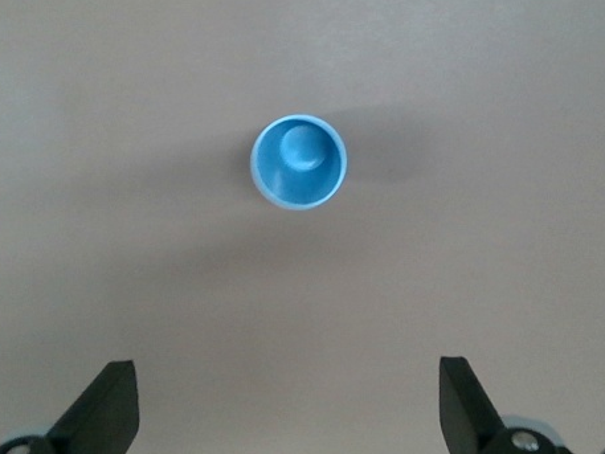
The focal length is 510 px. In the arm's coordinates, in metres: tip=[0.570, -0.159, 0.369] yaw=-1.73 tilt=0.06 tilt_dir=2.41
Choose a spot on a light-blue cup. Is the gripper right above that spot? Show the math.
Light-blue cup: at (299, 159)
Spot straight below the gripper: (318, 190)
Error right in the image ≈ -0.021 m
Error up in the image ≈ 0.021 m
Image right, in the arm's axes = (cos(yaw), sin(yaw)) = (cos(-1.73), sin(-1.73)) = (-0.159, -0.987)
Image up, in the arm's axes = (-sin(yaw), cos(yaw)) = (0.987, -0.159)
Move = error right × image right + error up × image up = -0.021 × (-0.159, -0.987) + 0.021 × (0.987, -0.159) = (0.024, 0.017) m
Target = tip + move = (0.570, -0.159) + (0.024, 0.017) = (0.594, -0.142) m
Length of the move = √(0.024² + 0.017²) = 0.029 m
Lined up (within 0.02 m)? 0.029 ≥ 0.02, so no
